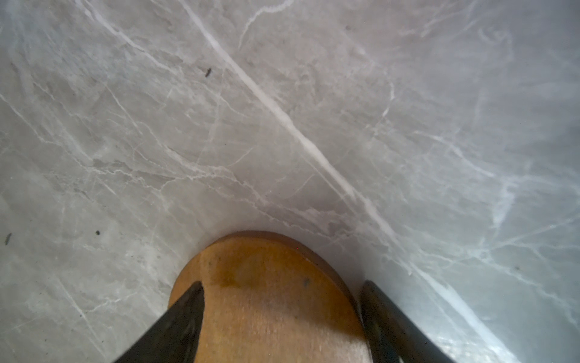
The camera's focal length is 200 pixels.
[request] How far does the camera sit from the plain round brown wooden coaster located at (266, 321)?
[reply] 9.3 centimeters
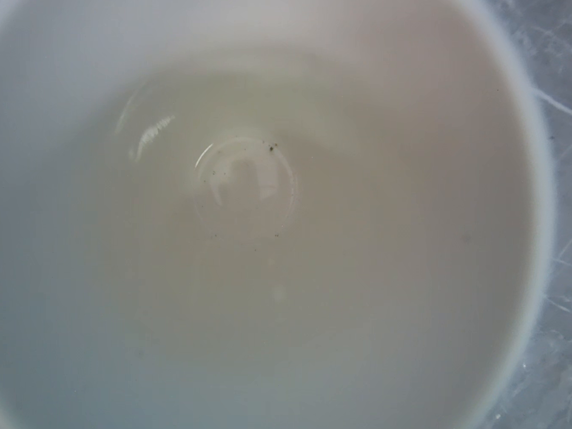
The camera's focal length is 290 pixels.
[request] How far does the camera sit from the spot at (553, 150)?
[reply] 18.9 centimeters
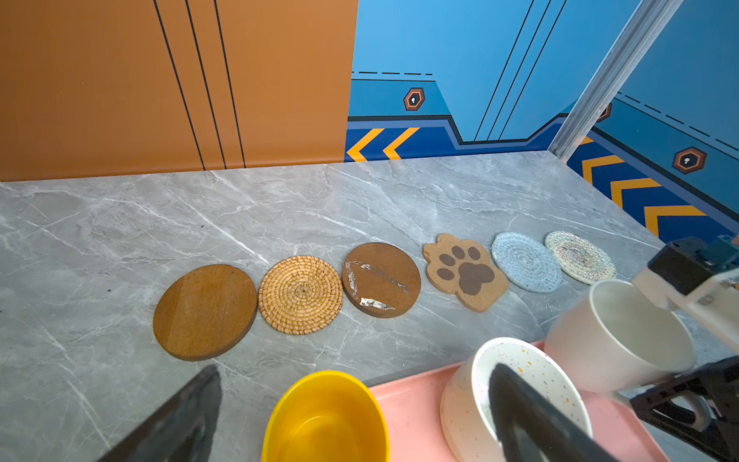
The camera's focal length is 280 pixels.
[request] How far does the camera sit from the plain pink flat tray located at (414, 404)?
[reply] 29.5 centimeters
